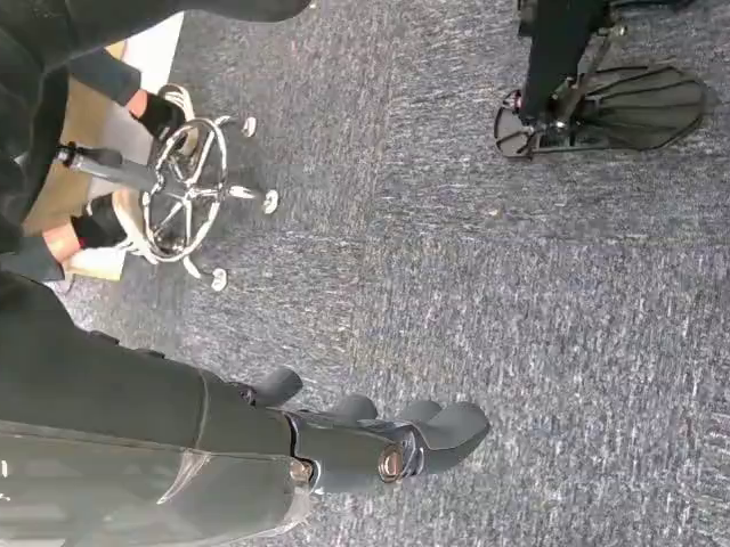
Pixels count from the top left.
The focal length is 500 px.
I want to know how far the surface at [711, 270] is from the camera.
The camera is separated from the surface at [711, 270] by 0.645 m.
Is the surface at [478, 463] less than 1.6 m away from where the picture was taken? Return a boolean.
True
From the camera, how far is the surface at [692, 458]?
Relative to the camera, the surface at [692, 458] sits at a depth of 0.618 m.
